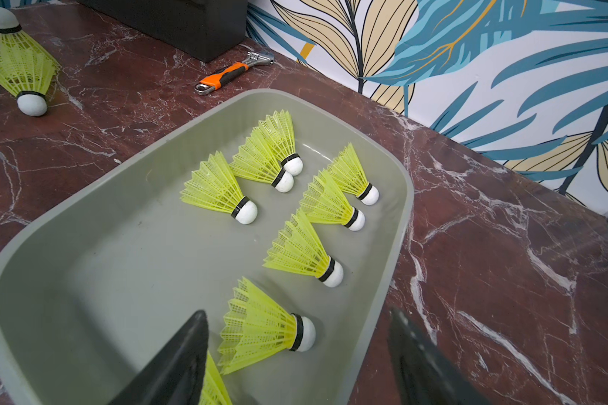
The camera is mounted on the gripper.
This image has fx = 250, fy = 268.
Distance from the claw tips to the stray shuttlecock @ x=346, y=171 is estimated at 240 millimeters.
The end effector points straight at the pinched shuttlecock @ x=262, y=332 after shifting 28 millimeters to the left and 95 millimeters down.
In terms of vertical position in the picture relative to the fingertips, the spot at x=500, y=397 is further down.
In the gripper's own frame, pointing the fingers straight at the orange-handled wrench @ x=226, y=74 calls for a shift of 132 millimeters to the left and 46 millimeters up.
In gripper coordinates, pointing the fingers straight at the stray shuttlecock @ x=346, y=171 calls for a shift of 60 millimeters to the right and 45 millimeters down.
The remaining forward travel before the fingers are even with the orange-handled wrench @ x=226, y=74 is 414 millimeters.
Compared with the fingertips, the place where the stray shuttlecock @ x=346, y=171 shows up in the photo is higher.
